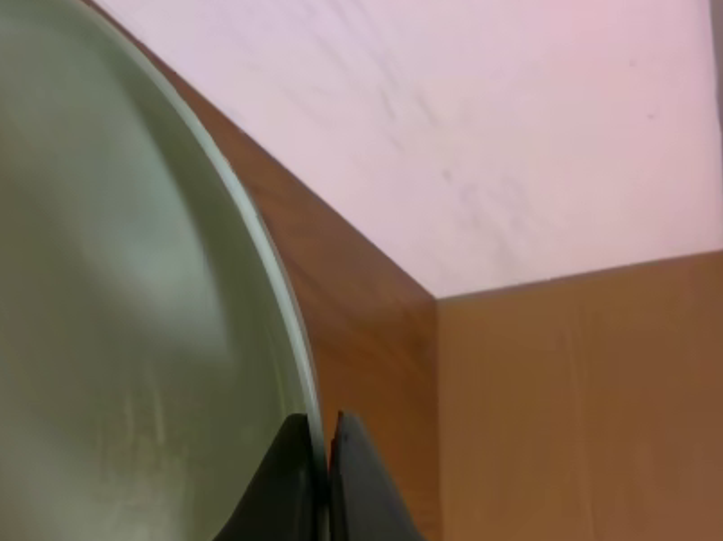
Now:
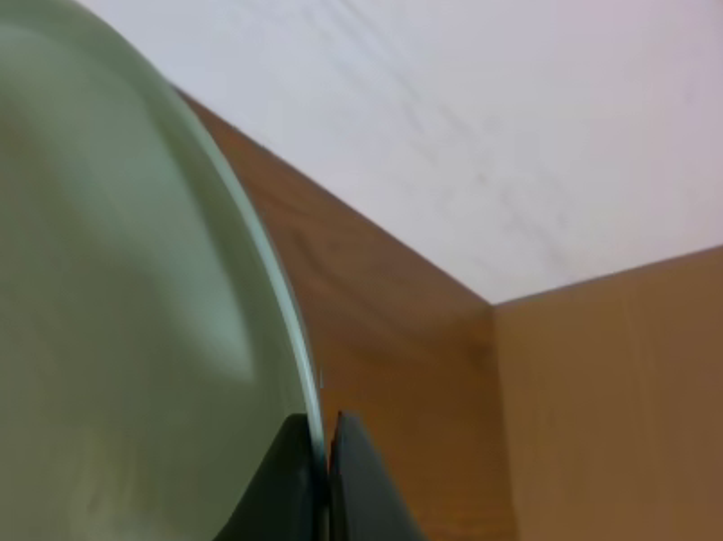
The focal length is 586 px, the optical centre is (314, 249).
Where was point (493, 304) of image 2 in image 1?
[438, 298]
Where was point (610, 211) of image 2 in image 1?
[562, 218]
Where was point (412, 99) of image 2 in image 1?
[389, 86]
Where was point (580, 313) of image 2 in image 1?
[520, 314]
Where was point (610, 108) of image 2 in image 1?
[580, 118]
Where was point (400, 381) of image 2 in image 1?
[345, 370]
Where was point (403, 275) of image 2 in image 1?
[356, 263]
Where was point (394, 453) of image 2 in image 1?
hidden
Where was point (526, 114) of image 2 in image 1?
[498, 114]
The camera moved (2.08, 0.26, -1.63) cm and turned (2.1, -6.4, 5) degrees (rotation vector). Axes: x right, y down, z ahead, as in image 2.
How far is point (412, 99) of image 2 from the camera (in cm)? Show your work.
Same point in image 1: (389, 86)
Lens distortion: small
Without the rotation = (389, 86) rotated by (-2.1, 6.4, -5) degrees = (442, 97)
Disparity in x = 442 - 412 = 30 px
Pixels from centre = 442 - 314 = 128 px
Depth = (focal length * move right - pixels from centre * move ahead) / disparity = (586 * 2.08 - 128 * (-1.63)) / 30 = (1218.88 - (-208.64)) / 30 = 1427.52 / 30 = 47.6 cm
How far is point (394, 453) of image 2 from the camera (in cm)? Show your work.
Same point in image 1: hidden, so can't triangulate
Estimated depth ~ 54.4 cm
